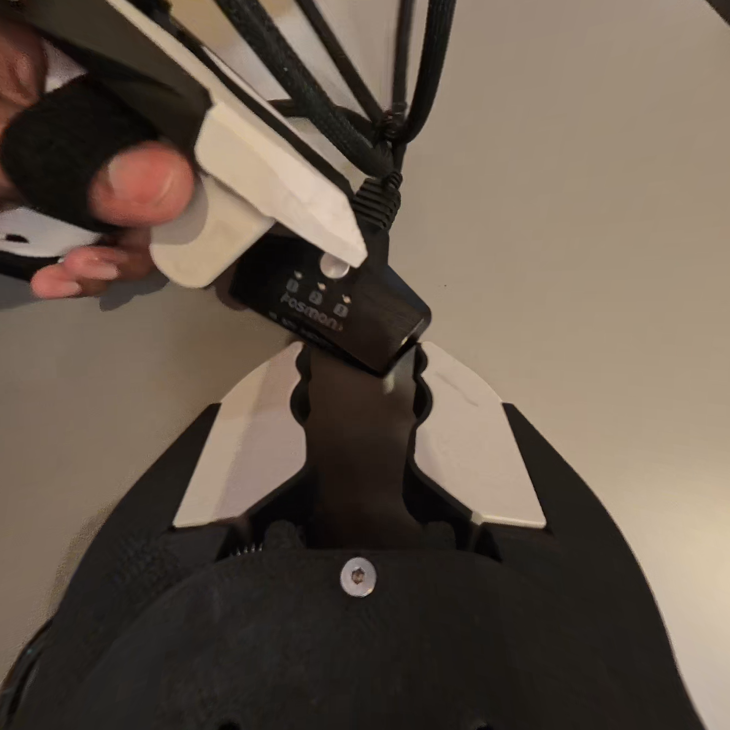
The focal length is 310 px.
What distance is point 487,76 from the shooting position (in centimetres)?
18.0

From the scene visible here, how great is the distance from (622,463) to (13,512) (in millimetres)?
293

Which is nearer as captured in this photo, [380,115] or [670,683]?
[670,683]

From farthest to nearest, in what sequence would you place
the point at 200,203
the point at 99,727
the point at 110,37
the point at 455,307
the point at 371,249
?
the point at 455,307, the point at 371,249, the point at 200,203, the point at 110,37, the point at 99,727

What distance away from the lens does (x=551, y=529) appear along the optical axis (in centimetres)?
6.0

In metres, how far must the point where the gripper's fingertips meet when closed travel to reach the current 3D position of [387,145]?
0.102

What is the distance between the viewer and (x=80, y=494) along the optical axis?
152 millimetres

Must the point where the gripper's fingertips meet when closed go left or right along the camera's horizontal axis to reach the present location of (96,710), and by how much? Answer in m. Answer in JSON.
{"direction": "left", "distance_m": 0.032}

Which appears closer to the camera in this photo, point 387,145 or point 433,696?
point 433,696

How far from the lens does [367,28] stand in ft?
0.634

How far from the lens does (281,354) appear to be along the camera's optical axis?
11.6cm

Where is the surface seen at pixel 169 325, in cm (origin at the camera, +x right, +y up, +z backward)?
(-10.6, 2.1, -16.6)

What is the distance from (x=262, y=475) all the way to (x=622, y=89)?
0.873 ft

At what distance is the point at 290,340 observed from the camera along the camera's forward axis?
0.524ft

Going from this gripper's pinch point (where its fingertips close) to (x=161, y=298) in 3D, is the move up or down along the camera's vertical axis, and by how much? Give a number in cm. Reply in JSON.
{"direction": "up", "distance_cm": 2.9}

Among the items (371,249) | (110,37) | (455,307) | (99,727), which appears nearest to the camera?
(99,727)

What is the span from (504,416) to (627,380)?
0.332 feet

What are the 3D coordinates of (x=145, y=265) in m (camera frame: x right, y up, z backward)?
(-0.105, 0.048, -0.147)

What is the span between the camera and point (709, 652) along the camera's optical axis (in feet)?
0.401

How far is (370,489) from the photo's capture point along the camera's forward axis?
0.470 feet

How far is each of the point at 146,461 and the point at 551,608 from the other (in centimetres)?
17.5

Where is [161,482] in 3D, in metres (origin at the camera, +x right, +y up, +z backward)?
(-0.046, -0.027, -0.069)

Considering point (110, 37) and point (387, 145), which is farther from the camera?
point (387, 145)

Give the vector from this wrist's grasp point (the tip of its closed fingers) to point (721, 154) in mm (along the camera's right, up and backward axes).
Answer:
(188, 102, -16)

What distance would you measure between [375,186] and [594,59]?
162 mm

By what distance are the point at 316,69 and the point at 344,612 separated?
0.265 m

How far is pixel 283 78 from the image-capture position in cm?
9.5
